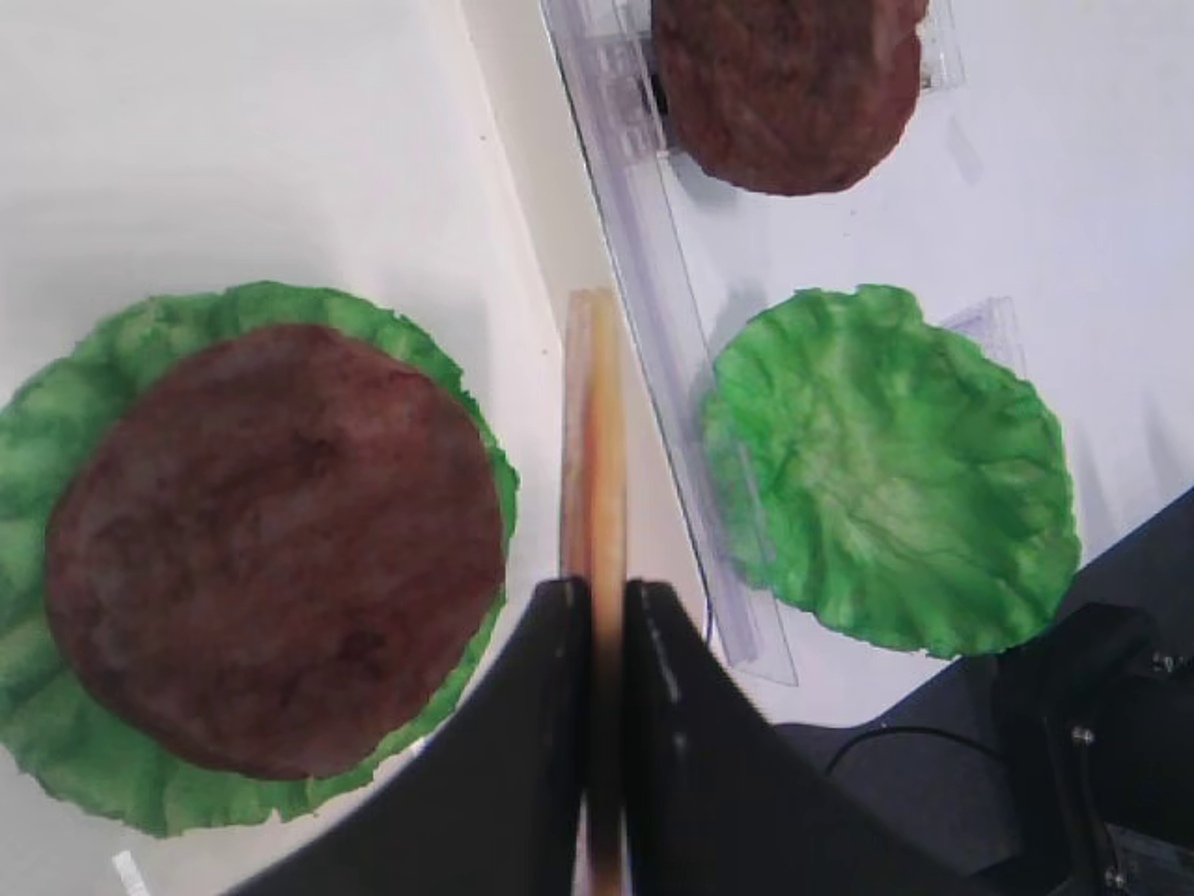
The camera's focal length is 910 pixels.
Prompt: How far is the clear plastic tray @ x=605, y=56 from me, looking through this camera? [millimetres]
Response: 272 mm

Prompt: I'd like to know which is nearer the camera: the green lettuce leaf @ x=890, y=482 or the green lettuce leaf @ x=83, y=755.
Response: the green lettuce leaf @ x=83, y=755

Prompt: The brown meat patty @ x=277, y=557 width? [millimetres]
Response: 85 mm

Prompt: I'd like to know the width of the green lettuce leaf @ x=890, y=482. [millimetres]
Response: 96 mm

